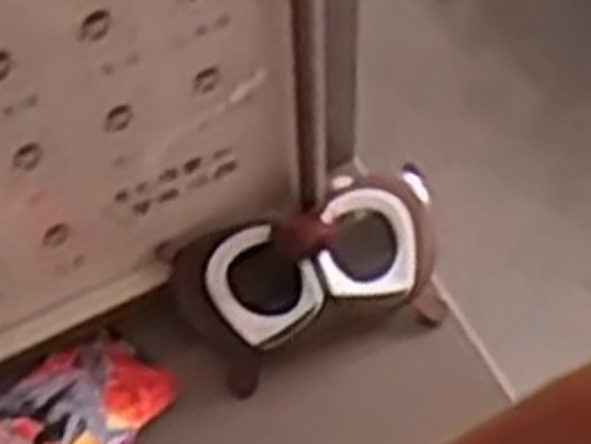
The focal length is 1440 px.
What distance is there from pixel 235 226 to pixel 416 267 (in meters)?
0.089

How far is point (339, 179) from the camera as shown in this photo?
0.720 m

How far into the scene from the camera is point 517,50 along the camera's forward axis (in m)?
1.571

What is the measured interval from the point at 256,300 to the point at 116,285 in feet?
0.222

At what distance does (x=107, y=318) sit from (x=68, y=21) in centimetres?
20.5

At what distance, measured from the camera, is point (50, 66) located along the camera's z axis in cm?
54.7

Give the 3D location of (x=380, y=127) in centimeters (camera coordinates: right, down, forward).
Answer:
(8.7, -9.7, 148.0)

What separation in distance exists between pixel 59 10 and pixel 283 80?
128 millimetres

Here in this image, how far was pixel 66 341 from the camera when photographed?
27.55 inches

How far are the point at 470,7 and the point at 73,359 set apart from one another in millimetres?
1005

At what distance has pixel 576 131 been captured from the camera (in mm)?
1434

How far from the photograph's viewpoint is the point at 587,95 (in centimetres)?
153.1

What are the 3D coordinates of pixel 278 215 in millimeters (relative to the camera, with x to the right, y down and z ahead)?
(-8, -3, 685)

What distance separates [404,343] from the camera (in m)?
0.687

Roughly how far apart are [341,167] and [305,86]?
115 mm

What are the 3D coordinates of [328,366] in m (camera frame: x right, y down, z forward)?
(0.016, 0.068, 0.681)

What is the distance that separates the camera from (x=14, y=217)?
614mm

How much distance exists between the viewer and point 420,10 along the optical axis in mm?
1634
